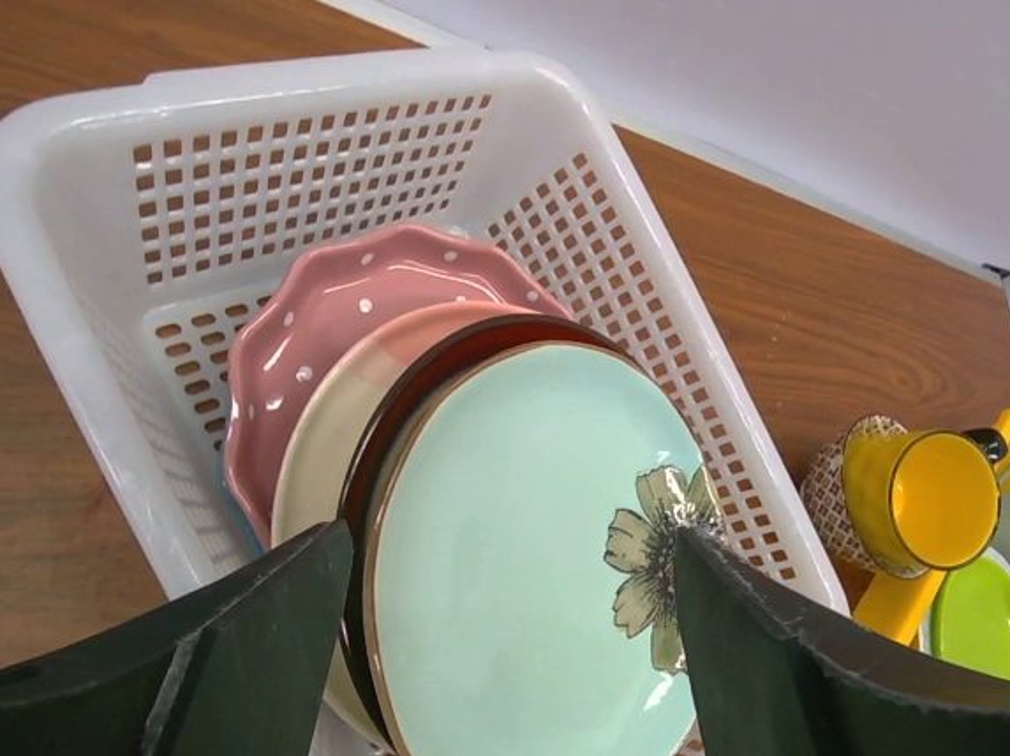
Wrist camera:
Measured across, the yellow mug at (920, 489) comes to 9.8 cm.
